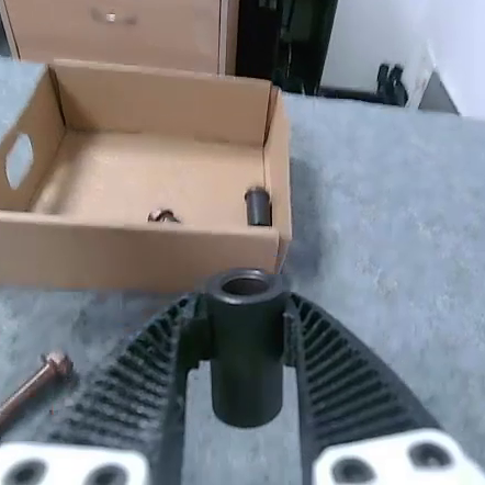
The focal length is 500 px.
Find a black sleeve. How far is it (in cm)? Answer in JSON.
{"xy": [246, 345], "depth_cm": 12.2}
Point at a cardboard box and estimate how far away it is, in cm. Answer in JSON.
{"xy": [97, 252], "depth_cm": 30.0}
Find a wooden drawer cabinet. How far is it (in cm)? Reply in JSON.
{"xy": [108, 8], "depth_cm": 109.8}
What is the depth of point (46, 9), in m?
1.094
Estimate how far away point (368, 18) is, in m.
1.418
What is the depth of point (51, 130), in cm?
39.3
